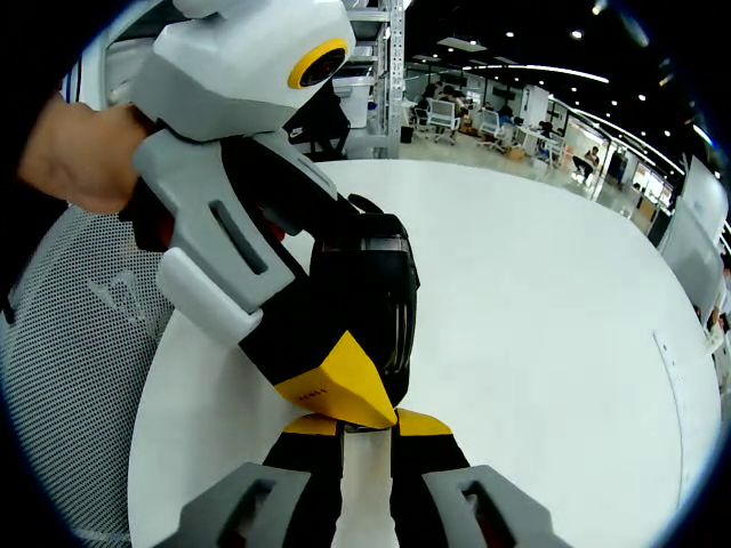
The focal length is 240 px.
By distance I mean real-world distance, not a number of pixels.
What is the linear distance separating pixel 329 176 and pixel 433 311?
12.69 inches

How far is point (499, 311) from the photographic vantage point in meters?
0.182

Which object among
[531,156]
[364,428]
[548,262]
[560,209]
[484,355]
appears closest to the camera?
[364,428]

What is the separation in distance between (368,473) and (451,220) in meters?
0.276

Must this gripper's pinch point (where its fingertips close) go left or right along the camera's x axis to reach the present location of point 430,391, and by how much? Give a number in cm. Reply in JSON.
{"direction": "right", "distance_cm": 3.5}

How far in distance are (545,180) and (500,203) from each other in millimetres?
3779

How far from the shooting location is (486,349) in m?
0.158

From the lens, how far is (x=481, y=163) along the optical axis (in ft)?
9.322

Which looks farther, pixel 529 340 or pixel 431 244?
pixel 431 244

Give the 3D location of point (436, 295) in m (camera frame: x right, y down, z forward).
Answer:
(0.057, 0.003, 0.195)

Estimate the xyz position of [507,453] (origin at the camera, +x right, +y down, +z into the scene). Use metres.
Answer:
(0.085, 0.100, 0.105)

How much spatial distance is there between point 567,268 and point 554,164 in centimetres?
498.5

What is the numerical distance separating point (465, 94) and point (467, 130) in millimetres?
893

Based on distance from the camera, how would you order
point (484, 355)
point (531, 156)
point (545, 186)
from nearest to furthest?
point (484, 355) → point (545, 186) → point (531, 156)

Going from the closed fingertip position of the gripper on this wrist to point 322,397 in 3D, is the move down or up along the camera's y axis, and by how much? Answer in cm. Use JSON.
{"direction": "up", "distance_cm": 2.8}

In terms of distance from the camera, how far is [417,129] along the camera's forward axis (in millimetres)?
3842

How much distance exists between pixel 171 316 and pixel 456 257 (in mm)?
287

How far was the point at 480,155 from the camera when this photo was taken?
3.157 metres

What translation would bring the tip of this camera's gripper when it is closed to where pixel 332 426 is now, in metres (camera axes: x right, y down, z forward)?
(-0.018, -0.007, -0.039)

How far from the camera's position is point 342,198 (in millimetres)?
150

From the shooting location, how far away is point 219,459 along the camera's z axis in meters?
0.101

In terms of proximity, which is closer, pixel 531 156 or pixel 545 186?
pixel 545 186

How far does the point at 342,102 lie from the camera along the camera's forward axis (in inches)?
31.89

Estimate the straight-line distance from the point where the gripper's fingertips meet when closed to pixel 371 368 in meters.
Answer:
0.056

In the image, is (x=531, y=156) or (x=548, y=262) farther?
(x=531, y=156)

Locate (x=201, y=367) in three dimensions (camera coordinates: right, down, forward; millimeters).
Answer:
(-126, 57, 144)

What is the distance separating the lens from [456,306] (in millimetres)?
186
